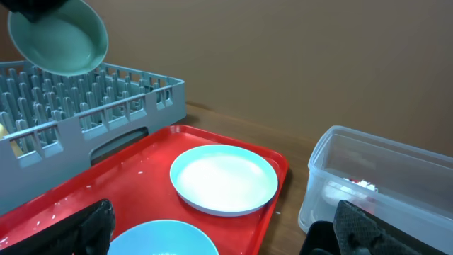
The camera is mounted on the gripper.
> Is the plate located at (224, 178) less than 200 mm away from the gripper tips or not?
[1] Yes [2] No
[2] No
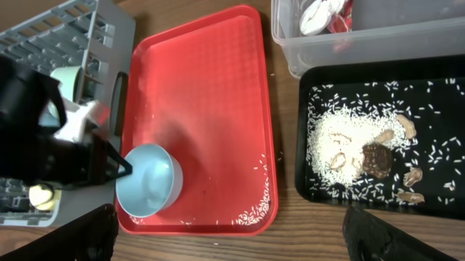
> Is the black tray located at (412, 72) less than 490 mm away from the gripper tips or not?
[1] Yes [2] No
[1] Yes
